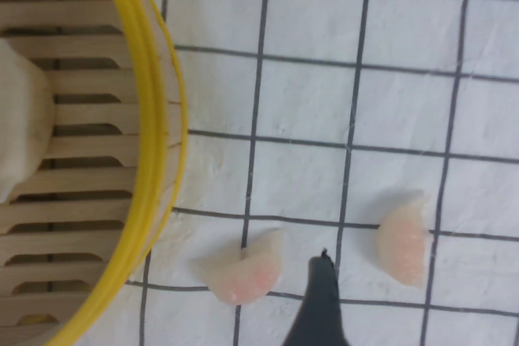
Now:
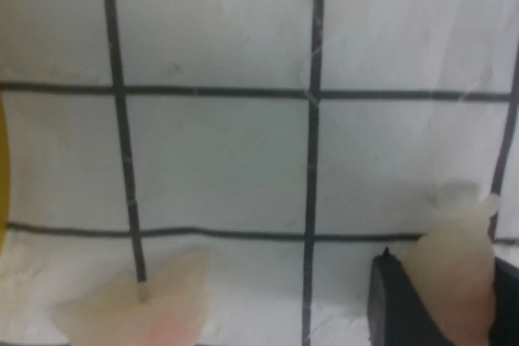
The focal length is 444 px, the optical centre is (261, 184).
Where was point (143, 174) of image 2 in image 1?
[255, 184]
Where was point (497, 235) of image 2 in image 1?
[441, 229]
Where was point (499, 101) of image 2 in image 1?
[439, 156]
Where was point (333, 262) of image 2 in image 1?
[353, 240]
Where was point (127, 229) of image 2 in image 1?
[243, 214]
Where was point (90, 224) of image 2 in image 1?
[221, 211]
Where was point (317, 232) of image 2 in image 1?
[345, 221]
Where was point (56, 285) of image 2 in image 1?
[194, 247]
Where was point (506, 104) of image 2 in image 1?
[442, 158]
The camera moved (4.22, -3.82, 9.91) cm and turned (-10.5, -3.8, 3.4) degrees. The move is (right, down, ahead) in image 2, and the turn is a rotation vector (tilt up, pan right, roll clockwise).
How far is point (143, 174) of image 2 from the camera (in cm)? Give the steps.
In image 1: (255, 184)
Lens distortion: small
With the camera's turn undone = (255, 184) rotated by (10.5, 3.8, -3.4) degrees = (282, 101)
Parallax in x = 282 - 143 = 139 px
Pixels from centre = 282 - 261 = 21 px
Depth = (focal length * move right - pixels from centre * move ahead) / parallax = (444 * 4.22 - 21 * 9.91) / 139 = (1873.68 - 208.11) / 139 = 1665.57 / 139 = 12.0 cm
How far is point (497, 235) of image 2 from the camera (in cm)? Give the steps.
In image 1: (441, 229)
Lens distortion: small
With the camera's turn undone = (441, 229) rotated by (10.5, 3.8, -3.4) degrees = (476, 136)
Parallax in y = 136 - 235 = -99 px
Pixels from centre = 136 - 184 = -48 px
Depth = (focal length * move down - pixels from centre * move ahead) / parallax = (444 * (-3.82) - (-48) * 9.91) / (-99) = (-1696.08 - (-475.68)) / (-99) = -1220.4 / (-99) = 12.3 cm
